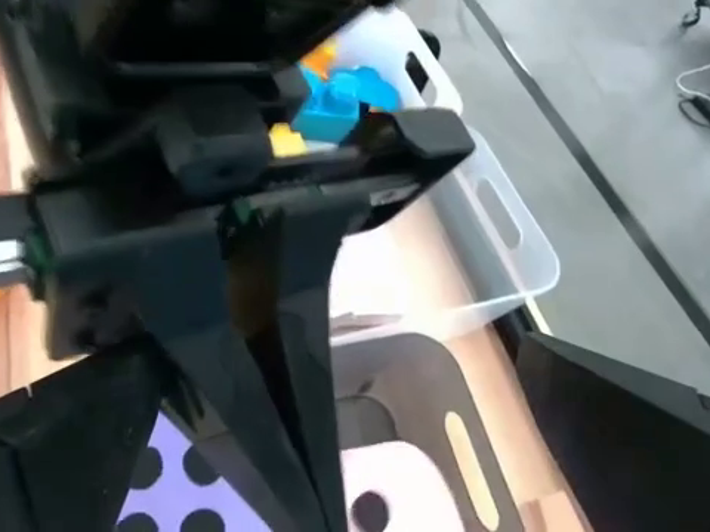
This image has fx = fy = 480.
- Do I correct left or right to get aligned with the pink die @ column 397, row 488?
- Right, as far as I can tell.
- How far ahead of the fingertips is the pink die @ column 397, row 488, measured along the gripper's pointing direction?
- About 0.066 meters along the axis.
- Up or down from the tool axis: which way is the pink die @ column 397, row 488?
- Move the gripper down.
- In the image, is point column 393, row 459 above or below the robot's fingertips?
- In the image, point column 393, row 459 is below the robot's fingertips.
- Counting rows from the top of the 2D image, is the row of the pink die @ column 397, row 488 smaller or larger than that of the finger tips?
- The row number is larger for the pink die @ column 397, row 488.
